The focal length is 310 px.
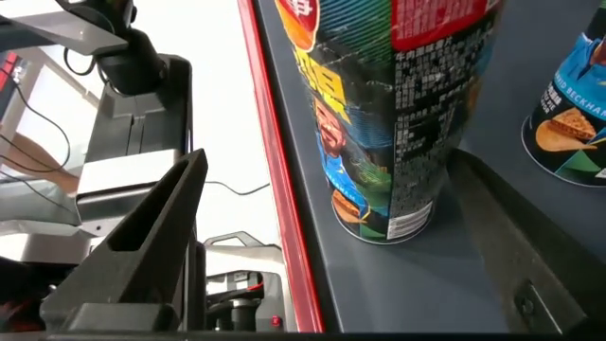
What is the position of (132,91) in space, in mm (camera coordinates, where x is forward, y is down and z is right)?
(490, -128, -268)

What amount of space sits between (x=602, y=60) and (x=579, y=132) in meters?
0.040

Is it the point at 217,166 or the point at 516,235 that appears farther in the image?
the point at 217,166

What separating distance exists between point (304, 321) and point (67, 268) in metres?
0.333

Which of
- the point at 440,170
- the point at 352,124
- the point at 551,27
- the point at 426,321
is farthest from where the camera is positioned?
the point at 551,27

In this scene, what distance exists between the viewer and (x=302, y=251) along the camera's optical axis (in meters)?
0.216

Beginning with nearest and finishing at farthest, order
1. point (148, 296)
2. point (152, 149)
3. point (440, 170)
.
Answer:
1. point (148, 296)
2. point (440, 170)
3. point (152, 149)

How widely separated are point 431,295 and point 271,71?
0.244 metres

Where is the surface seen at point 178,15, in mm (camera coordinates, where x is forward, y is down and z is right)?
(2128, -1085, -846)

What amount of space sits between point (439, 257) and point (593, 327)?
0.446ft

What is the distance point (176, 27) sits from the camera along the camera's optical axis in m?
2.059

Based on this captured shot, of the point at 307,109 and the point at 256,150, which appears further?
the point at 256,150

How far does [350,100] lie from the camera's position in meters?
0.097

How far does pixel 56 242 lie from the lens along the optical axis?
372 mm

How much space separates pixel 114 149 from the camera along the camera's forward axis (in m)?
0.454

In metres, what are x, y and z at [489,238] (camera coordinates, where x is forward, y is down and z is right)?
(0.094, 0.020, 0.058)

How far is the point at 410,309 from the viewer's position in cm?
18.2

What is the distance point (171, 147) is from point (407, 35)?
1.417 feet

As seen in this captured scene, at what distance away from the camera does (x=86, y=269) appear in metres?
0.073

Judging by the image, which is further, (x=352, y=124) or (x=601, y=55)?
(x=601, y=55)

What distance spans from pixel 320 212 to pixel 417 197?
9.1 cm

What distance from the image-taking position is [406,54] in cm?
7.9

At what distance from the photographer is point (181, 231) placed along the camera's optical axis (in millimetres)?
101
